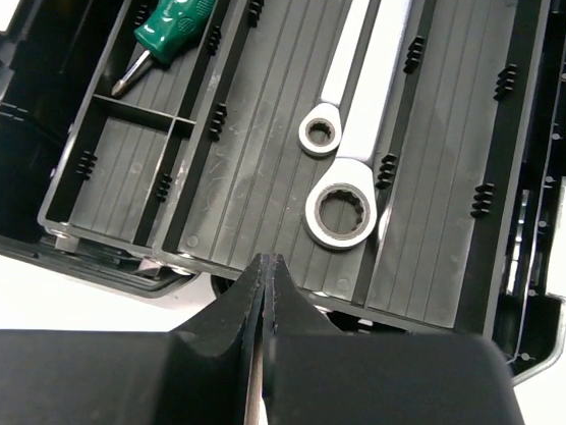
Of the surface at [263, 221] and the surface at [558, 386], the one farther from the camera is the surface at [558, 386].
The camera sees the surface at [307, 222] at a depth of nineteen centimetres.
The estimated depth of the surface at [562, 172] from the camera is twenty-four centimetres.
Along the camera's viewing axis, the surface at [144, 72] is twenty-eight centimetres out.
